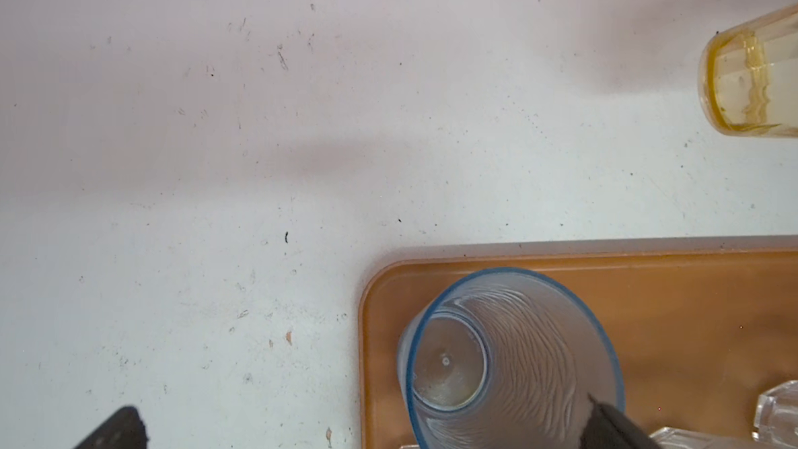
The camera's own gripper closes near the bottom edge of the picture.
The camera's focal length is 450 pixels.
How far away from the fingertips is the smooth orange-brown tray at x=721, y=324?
roughly 0.340 meters
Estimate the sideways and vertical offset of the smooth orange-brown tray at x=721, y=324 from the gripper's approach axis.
0.254 meters right, 0.141 meters down
